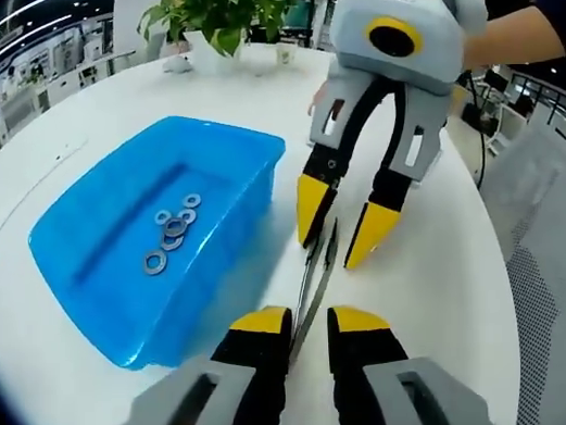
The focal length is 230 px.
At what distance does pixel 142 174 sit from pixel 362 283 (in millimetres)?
196

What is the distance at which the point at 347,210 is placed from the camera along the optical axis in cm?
19.4

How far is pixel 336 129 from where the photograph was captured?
0.449 ft

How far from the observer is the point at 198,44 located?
45.7 centimetres

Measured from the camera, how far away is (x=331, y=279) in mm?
145

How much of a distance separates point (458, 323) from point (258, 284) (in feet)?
0.490

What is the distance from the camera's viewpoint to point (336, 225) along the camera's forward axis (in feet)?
0.577

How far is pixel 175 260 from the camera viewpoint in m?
0.140

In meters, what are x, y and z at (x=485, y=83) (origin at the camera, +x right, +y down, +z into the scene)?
(3.996, -2.614, 2.679)

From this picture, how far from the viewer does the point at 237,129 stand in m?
0.170

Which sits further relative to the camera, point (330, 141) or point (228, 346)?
point (330, 141)

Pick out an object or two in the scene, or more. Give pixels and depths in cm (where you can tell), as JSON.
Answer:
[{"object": "tweezers", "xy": [304, 322], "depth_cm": 12.3}, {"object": "potted plant", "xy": [222, 8]}, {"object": "mesh chair", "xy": [564, 270]}, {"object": "blue container", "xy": [120, 313]}]

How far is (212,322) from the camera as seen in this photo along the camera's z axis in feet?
0.387

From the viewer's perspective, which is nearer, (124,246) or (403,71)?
(403,71)

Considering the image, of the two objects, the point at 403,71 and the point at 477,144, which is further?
the point at 477,144

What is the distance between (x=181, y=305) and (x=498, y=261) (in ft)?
0.902

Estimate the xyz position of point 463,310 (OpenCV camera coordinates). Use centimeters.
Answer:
(13.6, 7.8, 12.4)

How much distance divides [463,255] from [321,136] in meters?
0.170
